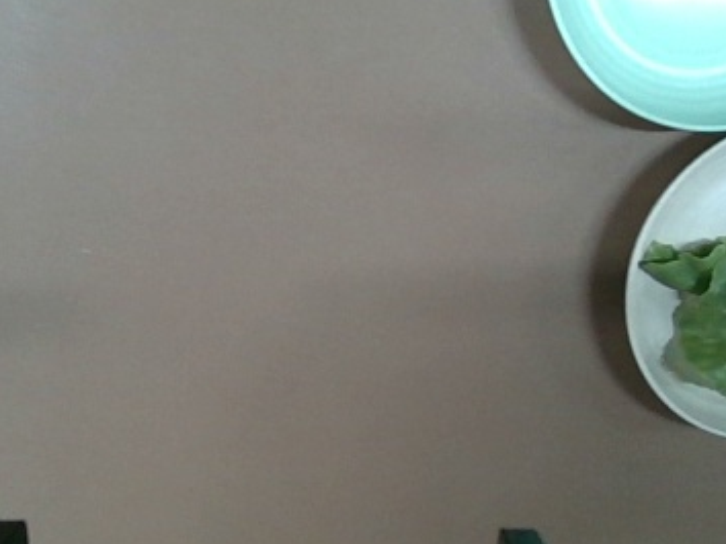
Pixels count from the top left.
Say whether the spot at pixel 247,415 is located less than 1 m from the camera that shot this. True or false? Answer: true
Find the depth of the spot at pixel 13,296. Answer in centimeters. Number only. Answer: 45.0
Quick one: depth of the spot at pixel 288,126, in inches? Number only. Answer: 17.4
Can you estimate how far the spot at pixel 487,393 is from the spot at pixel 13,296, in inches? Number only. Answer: 11.4
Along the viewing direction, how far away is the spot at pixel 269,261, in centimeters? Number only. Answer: 46.1
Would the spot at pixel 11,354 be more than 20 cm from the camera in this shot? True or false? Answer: true
